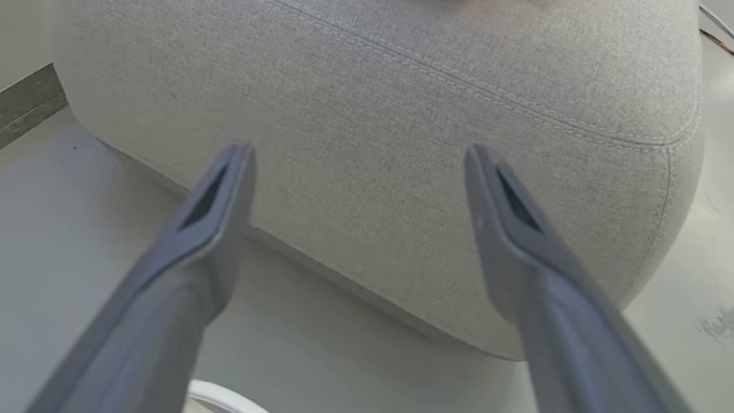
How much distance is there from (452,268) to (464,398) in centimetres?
20.5

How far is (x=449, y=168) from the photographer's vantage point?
0.340 metres

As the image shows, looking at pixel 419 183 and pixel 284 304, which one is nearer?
pixel 419 183

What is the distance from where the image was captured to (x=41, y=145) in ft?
1.973

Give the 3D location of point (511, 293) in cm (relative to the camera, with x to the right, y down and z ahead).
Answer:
(2.3, 1.3, 8.6)

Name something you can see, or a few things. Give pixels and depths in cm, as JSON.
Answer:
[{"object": "seat", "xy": [299, 63], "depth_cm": 34.0}]

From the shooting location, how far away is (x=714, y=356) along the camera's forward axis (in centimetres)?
63.0

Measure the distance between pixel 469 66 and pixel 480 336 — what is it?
0.720ft

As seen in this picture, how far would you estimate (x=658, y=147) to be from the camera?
32.5 centimetres

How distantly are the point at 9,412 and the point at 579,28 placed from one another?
20.88 inches

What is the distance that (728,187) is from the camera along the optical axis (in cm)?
82.5

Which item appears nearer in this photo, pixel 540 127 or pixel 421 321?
pixel 540 127

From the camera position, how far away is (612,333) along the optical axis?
0.069 meters

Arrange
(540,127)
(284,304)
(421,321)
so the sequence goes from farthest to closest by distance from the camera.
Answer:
(284,304) > (421,321) > (540,127)

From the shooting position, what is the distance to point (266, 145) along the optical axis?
38.5 centimetres

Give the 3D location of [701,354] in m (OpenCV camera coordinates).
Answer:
(0.374, 0.164, 0.628)

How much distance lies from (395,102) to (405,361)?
12.00 inches

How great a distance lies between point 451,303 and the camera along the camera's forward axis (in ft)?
1.373
